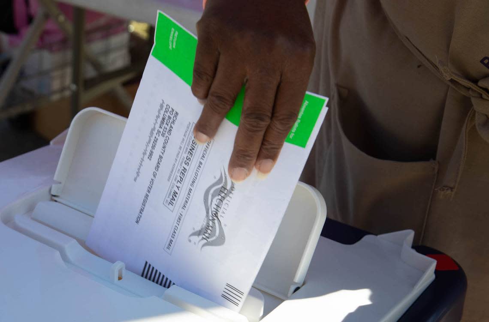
From this photo, how wide is the absentee ballot envelope? Tell me briefly.
=> 0.151 meters or so.
Which one is less deep in the scene, the white plastic lid at pixel (x=96, y=170) or the metal table leg at pixel (x=77, y=59)? Tell me briefly.
=> Closer: the white plastic lid
Compare the depth of the eagle logo and the hinged flap; which is closer to the camera? Answer in a sentence.
=> The eagle logo is nearer.
Longest visible extent of the white plastic lid at pixel (x=96, y=170)? Answer in a sentence.
=> I'd put the white plastic lid at pixel (x=96, y=170) at 0.233 meters.
What is the longest dimension of the eagle logo? Tell me briefly.
=> 0.063 meters, roughly.
